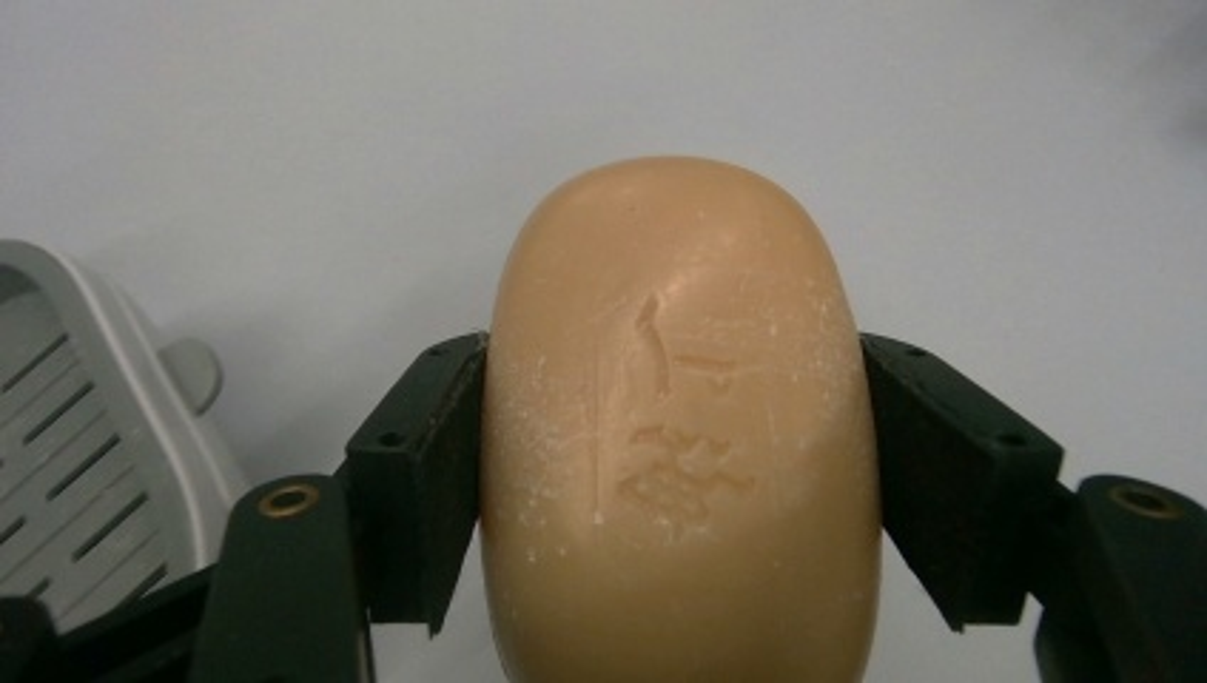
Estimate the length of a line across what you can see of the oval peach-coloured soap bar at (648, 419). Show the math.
Actual size ≈ 5.1 cm
Opposite edges: (485, 419), (869, 419)
Size in the image = 869 - 485 = 384 px
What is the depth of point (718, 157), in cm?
21.7
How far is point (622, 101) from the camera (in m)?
0.229
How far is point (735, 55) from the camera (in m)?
0.239
